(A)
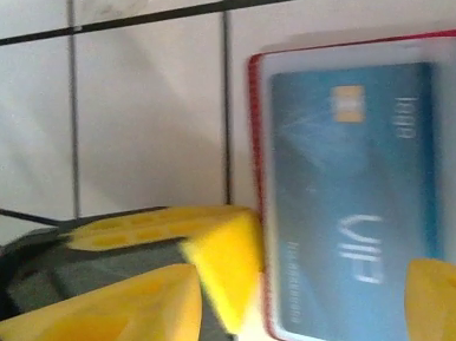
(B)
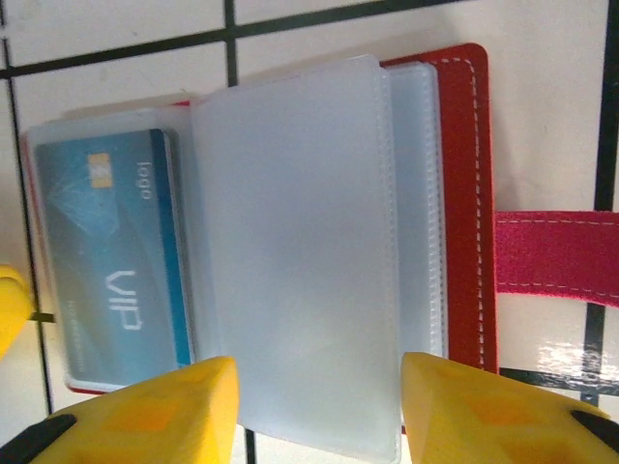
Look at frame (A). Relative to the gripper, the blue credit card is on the right.
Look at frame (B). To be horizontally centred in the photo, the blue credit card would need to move right.
